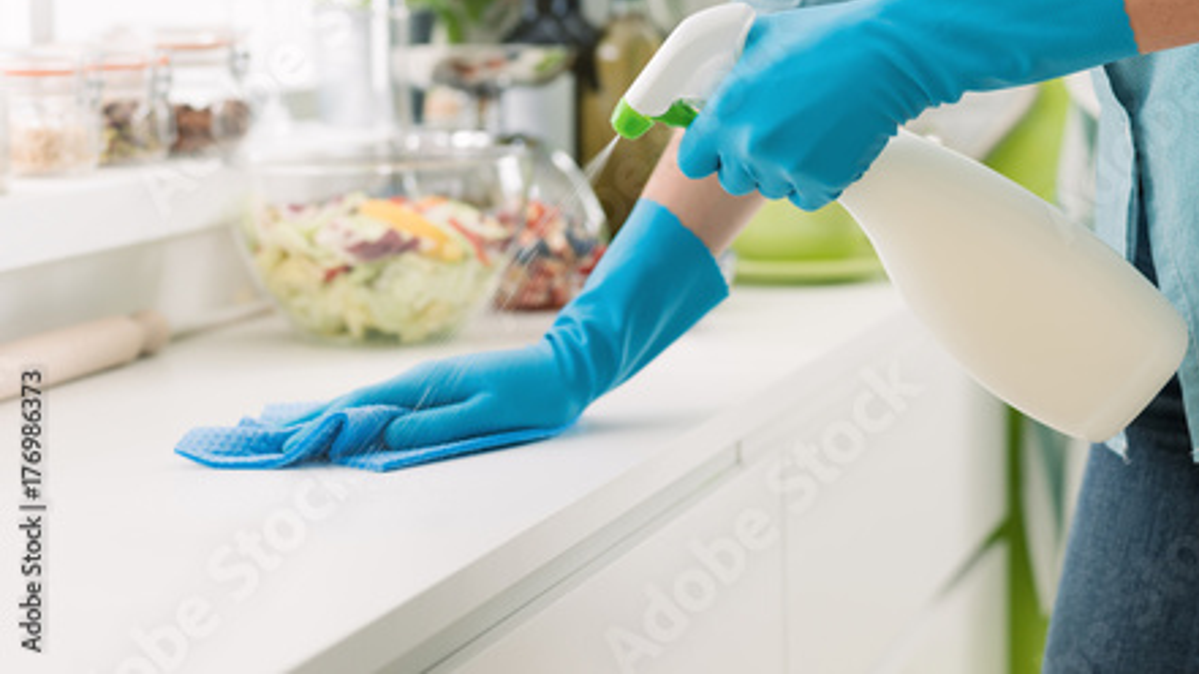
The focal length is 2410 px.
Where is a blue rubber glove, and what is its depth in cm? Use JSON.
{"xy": [504, 381], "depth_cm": 133.9}
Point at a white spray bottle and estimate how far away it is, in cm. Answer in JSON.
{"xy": [969, 259], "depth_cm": 124.3}
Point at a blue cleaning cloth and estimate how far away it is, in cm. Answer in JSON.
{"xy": [327, 441], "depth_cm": 130.5}
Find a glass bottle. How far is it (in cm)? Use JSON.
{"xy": [615, 80], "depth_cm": 196.9}
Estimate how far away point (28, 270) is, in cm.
156.2
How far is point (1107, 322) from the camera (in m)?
1.229
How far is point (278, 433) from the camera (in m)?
1.316
